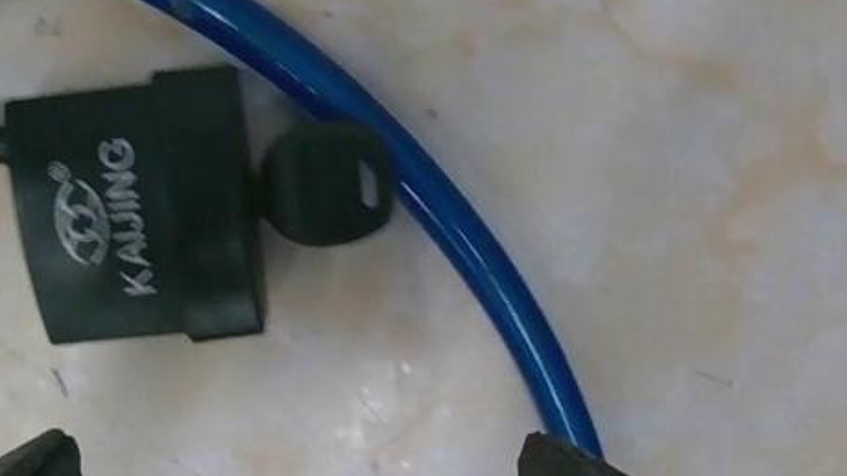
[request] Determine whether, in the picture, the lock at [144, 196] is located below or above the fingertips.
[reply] above
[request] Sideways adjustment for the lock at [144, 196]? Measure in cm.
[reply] left 3.2
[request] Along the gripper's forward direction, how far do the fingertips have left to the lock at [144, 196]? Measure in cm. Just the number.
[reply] 4.4
